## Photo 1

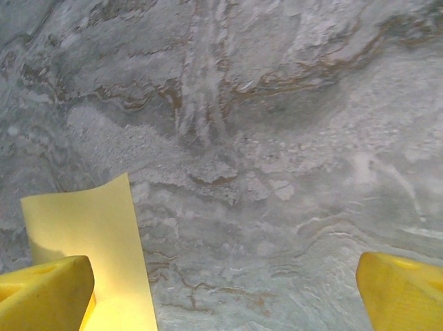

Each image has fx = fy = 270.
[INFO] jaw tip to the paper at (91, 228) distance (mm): 209
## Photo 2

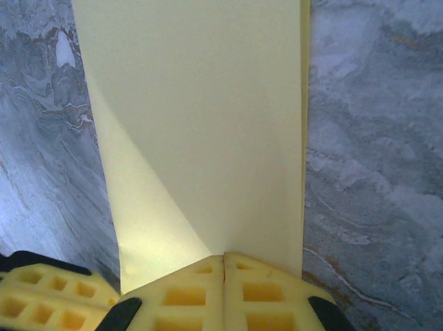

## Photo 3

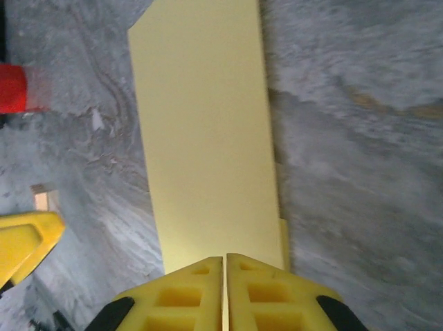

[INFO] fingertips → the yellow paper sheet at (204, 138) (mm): 62
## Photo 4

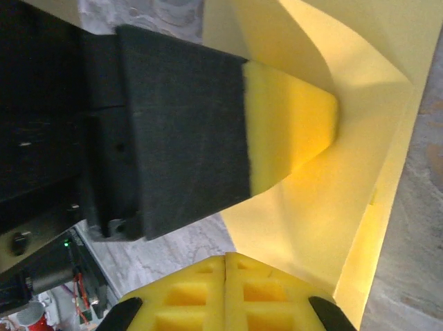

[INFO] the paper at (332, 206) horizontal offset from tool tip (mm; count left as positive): -40
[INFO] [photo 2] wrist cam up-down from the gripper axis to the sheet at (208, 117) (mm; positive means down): -49
